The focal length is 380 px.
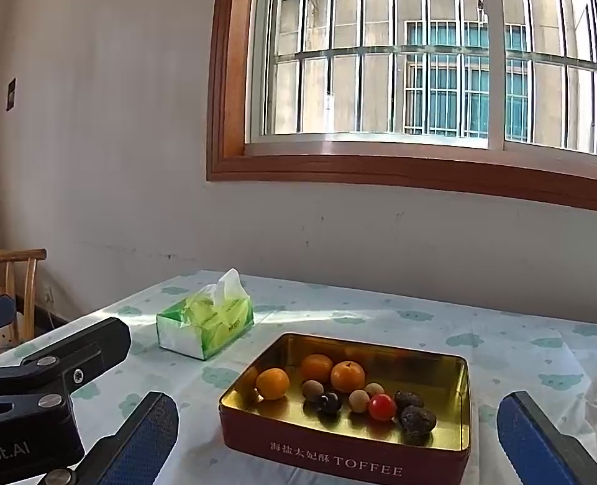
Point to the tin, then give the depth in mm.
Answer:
(346, 467), 289 mm

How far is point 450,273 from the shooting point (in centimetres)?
80.4

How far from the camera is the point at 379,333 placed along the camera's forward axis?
0.596 metres

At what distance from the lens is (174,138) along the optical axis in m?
1.143

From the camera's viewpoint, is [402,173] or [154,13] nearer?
[402,173]

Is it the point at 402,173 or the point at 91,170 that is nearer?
the point at 402,173

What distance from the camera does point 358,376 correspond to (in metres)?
0.424

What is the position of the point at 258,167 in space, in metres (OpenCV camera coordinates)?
(-0.108, -0.199, 0.997)

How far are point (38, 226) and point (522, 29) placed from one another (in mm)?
2285

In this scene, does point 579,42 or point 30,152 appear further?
point 30,152

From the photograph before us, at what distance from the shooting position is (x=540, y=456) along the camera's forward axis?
0.071m

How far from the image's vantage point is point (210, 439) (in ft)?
1.132

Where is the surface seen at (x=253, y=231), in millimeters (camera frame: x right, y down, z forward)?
(-123, -31, 1045)

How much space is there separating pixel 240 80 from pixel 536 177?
837 mm

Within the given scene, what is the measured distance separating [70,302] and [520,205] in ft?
6.363

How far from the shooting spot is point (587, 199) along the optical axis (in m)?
0.627

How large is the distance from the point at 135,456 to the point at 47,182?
2.026 m

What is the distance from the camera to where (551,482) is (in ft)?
0.206
